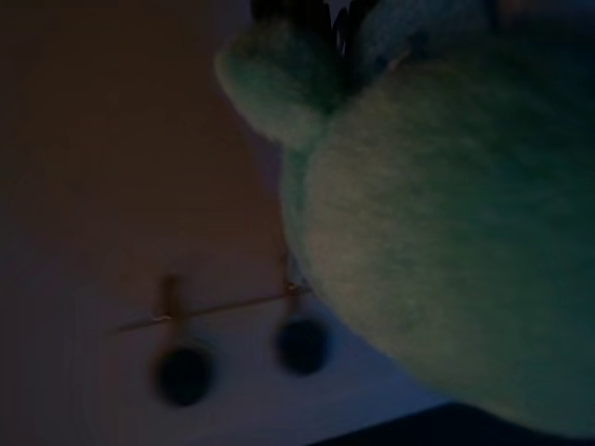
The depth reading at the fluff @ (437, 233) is 0.068 meters.
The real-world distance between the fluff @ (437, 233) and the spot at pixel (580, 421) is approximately 0.047 meters.
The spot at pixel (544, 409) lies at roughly 0.074 meters from the camera.
